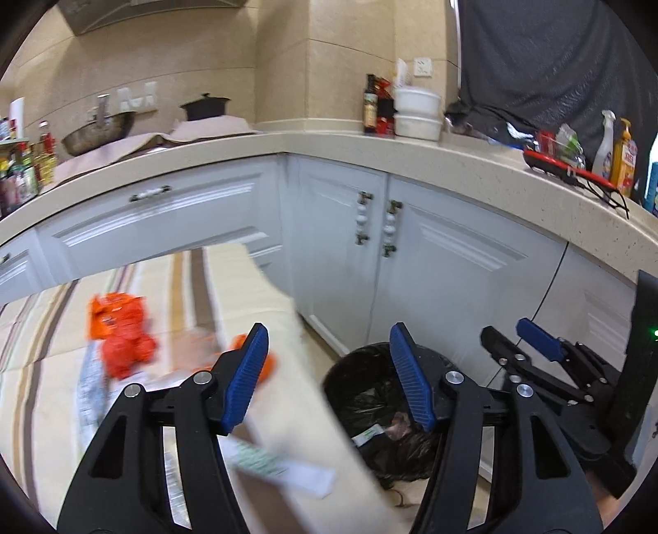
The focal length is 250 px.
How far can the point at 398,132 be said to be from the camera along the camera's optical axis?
808mm

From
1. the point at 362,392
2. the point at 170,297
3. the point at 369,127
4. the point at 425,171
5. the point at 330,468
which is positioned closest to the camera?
the point at 330,468

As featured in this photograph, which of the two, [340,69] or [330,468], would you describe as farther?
[340,69]

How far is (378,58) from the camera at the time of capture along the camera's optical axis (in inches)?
30.80

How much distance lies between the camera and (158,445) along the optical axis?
5.5 centimetres

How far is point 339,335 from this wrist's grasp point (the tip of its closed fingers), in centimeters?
70.7

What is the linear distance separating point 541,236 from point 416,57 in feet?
3.16

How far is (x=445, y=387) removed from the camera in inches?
2.84

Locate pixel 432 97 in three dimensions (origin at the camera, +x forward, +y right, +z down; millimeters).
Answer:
(676, 349, -576)

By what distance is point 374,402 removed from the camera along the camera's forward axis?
1.537 ft

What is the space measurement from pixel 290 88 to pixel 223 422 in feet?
3.32

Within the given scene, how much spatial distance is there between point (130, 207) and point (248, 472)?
0.66 metres

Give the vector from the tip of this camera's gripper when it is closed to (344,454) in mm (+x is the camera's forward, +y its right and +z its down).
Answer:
(17, 10, 103)

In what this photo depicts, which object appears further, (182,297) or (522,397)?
(182,297)

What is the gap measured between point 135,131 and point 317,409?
4.055ft

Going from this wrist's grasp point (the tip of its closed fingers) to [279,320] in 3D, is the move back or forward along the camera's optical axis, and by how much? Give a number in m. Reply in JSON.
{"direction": "forward", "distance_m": 0.141}

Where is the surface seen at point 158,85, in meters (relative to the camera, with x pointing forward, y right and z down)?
(0.709, -0.759, -0.797)

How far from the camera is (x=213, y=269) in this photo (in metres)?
0.36

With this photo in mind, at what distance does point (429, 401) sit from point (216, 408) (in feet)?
0.22

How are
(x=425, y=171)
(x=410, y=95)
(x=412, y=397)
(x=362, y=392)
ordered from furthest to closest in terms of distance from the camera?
(x=410, y=95) > (x=362, y=392) > (x=425, y=171) > (x=412, y=397)

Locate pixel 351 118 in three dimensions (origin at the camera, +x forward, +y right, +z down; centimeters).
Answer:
(86.4, 8.3, -56.8)

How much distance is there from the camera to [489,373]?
1.252ft

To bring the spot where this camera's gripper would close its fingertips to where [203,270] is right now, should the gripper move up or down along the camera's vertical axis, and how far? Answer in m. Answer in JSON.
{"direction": "up", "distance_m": 0.027}

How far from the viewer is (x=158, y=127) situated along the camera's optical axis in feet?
2.65

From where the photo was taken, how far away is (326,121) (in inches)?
31.37

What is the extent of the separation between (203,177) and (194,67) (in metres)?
0.75

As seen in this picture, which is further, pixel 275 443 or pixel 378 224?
pixel 378 224
